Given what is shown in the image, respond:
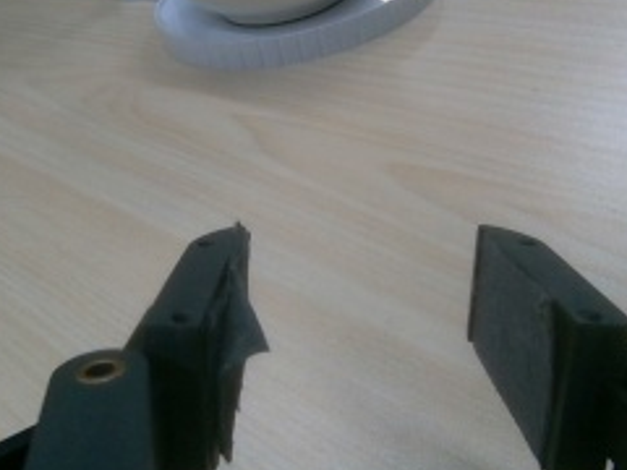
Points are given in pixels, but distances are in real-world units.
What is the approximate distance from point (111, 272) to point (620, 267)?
6.41 inches

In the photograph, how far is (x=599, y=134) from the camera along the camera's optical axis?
19.9cm

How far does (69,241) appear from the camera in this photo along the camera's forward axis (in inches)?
8.61

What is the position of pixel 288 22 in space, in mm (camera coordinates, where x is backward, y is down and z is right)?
(-285, -107, -13)

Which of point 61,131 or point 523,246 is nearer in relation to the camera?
point 523,246

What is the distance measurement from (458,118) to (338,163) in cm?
5.0

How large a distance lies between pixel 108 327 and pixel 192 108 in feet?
0.422

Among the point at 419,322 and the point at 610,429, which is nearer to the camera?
the point at 610,429

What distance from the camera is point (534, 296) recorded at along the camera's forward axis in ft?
0.263

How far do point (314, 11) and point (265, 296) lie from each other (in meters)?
0.170

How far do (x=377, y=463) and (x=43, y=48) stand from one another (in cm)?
35.3

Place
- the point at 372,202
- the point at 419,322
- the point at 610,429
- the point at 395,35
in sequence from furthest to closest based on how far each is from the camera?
the point at 395,35, the point at 372,202, the point at 419,322, the point at 610,429

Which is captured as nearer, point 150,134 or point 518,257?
point 518,257

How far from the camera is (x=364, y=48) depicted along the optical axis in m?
0.279

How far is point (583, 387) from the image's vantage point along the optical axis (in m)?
0.073

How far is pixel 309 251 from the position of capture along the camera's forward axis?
187 millimetres

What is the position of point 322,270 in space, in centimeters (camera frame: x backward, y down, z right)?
(-18.0, 1.1, 0.3)

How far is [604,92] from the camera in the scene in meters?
0.214

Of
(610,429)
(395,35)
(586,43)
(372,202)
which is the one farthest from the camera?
(395,35)

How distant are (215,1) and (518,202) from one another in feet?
0.570

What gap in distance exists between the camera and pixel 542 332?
7.7cm

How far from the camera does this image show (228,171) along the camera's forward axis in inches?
9.02

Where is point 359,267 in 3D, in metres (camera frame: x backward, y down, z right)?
(-0.178, 0.010, 0.014)
